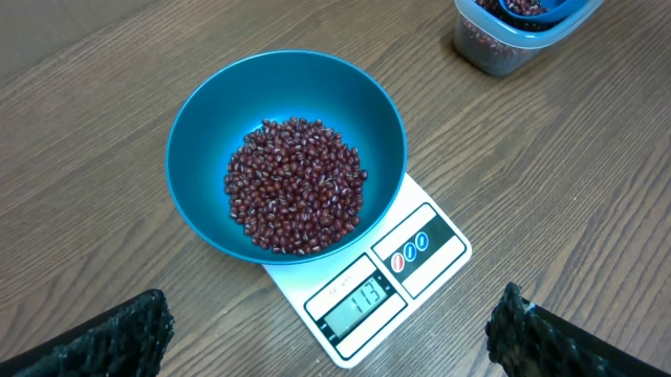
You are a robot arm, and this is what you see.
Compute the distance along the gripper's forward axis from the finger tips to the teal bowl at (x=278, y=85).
I'd say 0.228 metres.
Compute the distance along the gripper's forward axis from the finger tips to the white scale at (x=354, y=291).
I'd say 0.142 metres.
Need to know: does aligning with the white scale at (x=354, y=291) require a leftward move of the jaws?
No.
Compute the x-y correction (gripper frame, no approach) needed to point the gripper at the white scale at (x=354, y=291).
It's 0.015 metres to the right and 0.126 metres down.
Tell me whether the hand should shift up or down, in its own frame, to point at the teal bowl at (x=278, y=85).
In the end effector's frame, the vertical direction toward the teal bowl at (x=278, y=85) is up.
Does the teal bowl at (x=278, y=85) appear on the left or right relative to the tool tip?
It's left for the teal bowl at (x=278, y=85).
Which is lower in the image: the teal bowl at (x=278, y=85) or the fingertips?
In the image, the fingertips appear lower than the teal bowl at (x=278, y=85).
